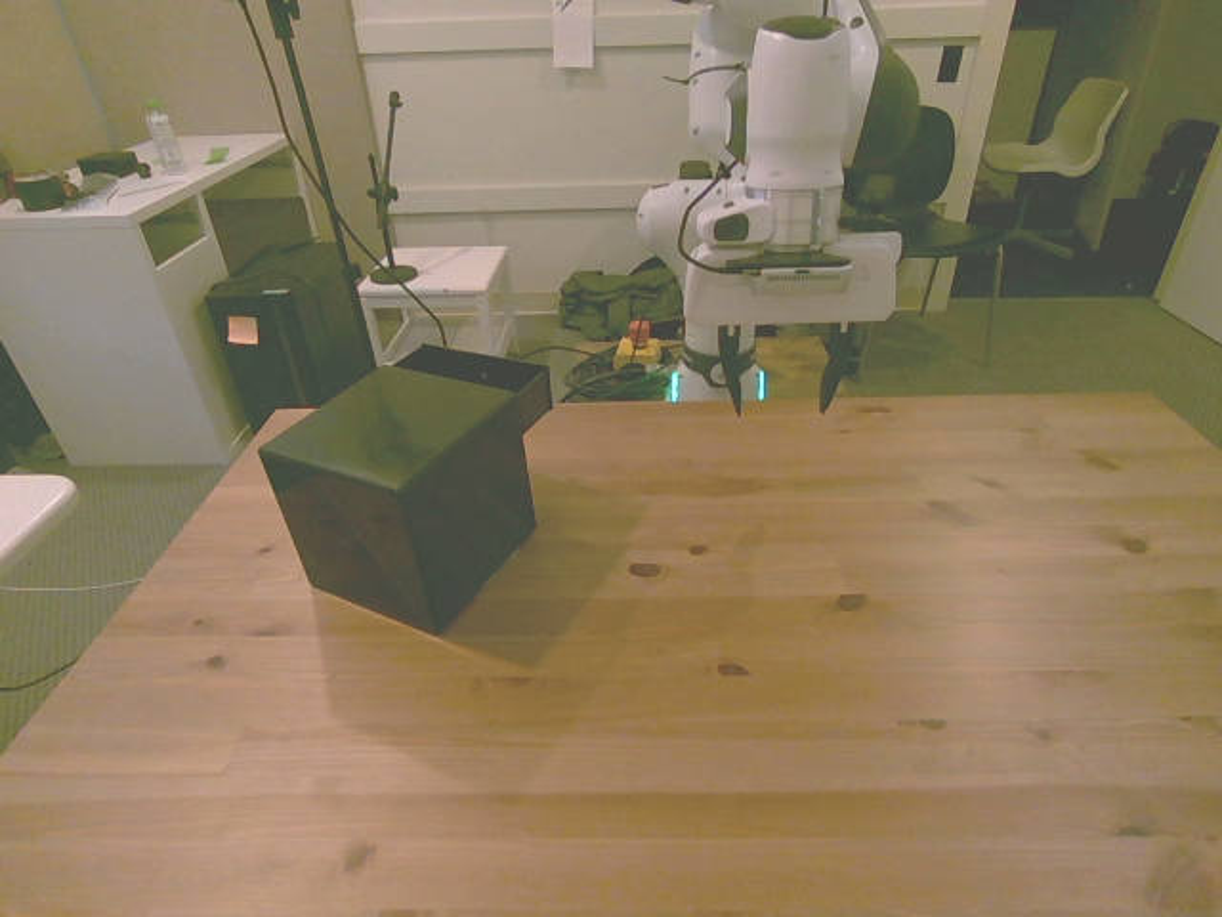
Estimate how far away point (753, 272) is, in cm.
69.0
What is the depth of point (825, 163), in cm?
62.6
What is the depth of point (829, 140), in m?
0.616
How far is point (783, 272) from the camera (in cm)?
68.8
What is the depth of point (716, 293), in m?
0.699
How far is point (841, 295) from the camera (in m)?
0.692
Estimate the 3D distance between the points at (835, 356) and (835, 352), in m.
0.004
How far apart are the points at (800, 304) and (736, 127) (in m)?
0.169
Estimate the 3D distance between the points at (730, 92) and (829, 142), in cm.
11.9
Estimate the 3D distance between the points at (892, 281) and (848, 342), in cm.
6.8
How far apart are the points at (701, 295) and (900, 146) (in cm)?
23.1
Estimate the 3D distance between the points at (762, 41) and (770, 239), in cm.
15.5
